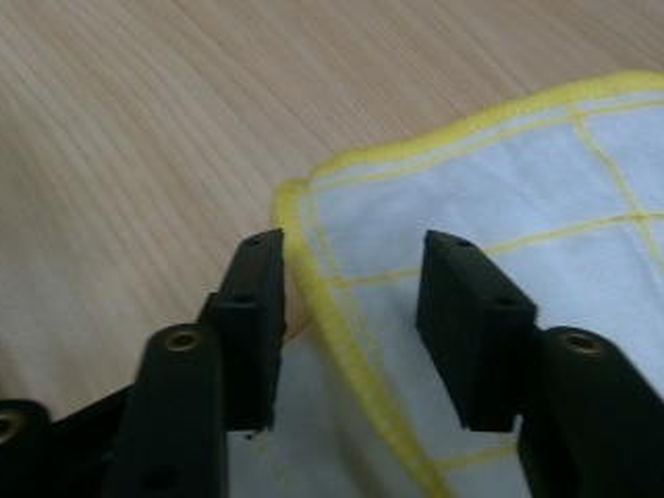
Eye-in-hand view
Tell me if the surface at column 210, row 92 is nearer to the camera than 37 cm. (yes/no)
yes
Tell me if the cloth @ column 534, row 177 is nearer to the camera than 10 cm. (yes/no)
no
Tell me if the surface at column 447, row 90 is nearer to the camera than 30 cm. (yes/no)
yes
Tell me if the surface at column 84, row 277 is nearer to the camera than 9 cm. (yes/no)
no
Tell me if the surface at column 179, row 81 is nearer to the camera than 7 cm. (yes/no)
no
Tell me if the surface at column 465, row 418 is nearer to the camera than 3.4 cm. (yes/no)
no
